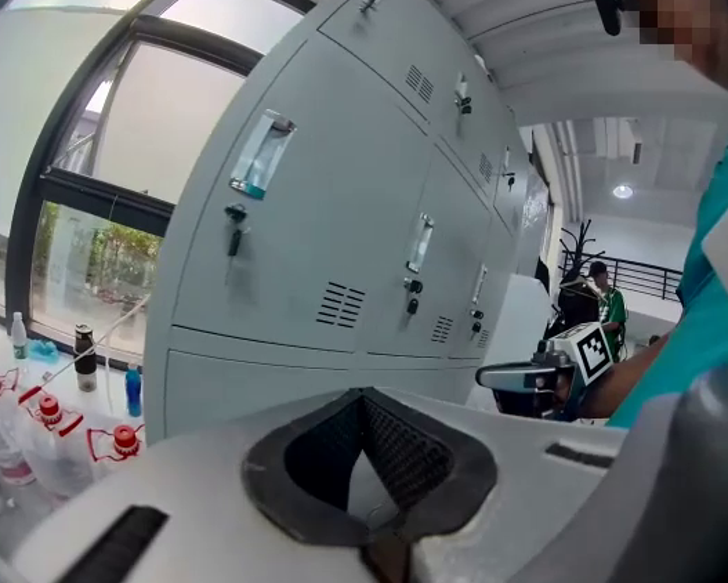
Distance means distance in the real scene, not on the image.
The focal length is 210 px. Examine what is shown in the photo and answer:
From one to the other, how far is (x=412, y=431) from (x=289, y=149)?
290 mm

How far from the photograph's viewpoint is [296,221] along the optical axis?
243 mm

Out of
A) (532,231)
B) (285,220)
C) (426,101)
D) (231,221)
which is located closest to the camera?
(231,221)

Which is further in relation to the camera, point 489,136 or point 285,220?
point 489,136

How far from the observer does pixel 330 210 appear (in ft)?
0.871

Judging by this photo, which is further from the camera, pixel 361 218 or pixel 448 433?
pixel 361 218

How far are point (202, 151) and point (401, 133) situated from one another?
0.300m

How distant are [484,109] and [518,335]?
0.758 meters

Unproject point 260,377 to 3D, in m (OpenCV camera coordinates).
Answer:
(-0.141, 0.119, 0.256)

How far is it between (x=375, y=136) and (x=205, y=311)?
33.8 cm

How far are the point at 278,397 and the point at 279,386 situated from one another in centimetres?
2.0

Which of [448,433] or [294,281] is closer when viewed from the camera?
[448,433]

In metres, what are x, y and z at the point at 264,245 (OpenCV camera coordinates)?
(-0.117, -0.054, 0.228)

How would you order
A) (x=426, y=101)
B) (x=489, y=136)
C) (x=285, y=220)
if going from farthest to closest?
(x=489, y=136)
(x=426, y=101)
(x=285, y=220)

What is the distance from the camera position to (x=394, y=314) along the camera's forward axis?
1.236ft

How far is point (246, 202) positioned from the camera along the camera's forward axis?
20.5 cm

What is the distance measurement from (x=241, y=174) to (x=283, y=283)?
0.456ft

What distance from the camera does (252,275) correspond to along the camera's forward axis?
22.7 cm

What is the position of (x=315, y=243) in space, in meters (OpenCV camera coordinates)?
(-0.063, -0.062, 0.264)

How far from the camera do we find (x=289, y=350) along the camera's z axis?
0.899 ft

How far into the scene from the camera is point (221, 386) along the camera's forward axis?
22.6 centimetres

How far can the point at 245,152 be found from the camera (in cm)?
18.8

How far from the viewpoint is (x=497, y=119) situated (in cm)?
49.1
